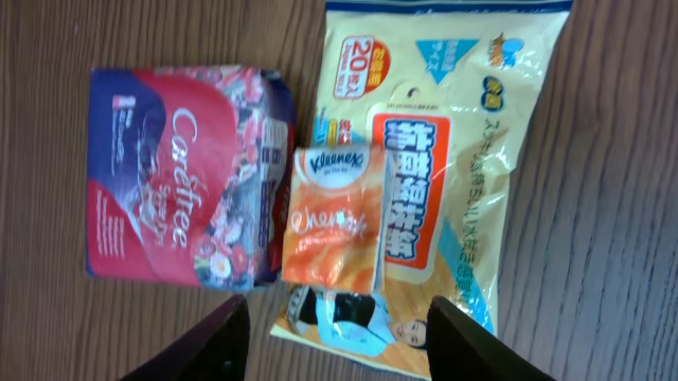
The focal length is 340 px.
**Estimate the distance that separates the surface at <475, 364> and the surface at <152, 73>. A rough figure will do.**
0.22 m

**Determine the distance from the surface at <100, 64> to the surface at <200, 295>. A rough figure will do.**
0.20 m

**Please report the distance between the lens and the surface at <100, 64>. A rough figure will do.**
0.27 m

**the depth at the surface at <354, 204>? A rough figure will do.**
0.18 m

